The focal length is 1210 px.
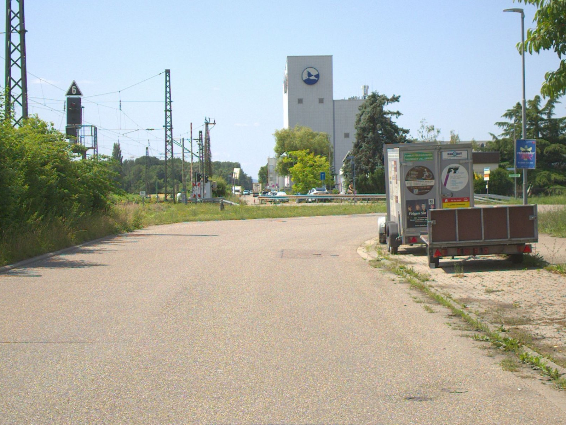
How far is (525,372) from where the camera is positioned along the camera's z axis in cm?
1003

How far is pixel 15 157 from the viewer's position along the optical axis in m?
24.0

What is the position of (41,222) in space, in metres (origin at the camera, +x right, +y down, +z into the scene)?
(-5.32, 0.22, 26.70)

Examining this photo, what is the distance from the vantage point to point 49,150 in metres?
28.0

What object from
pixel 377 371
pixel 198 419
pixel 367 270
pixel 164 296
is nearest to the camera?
pixel 198 419

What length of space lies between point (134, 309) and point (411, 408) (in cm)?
706

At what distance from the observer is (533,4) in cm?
1274

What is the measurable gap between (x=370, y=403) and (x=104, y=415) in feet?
6.39

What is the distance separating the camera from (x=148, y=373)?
385 inches

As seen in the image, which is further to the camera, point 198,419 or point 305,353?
point 305,353

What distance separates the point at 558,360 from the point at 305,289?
763 centimetres

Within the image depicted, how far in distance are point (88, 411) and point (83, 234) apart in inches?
881

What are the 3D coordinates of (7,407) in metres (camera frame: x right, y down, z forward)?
(-1.89, 1.33, 8.32)

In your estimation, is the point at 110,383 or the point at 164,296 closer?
the point at 110,383

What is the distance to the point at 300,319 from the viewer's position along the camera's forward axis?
45.3 feet

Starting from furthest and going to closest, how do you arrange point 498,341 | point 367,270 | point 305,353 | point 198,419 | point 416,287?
point 367,270 > point 416,287 > point 498,341 > point 305,353 > point 198,419

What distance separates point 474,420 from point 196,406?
6.18 feet

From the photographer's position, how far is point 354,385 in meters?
9.29

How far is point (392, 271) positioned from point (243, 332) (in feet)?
31.8

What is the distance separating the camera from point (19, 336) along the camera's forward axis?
12012 mm

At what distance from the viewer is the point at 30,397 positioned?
8.59 m

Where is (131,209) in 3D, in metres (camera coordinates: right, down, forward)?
(-5.39, -0.12, 42.97)

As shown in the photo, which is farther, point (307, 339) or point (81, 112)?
point (81, 112)
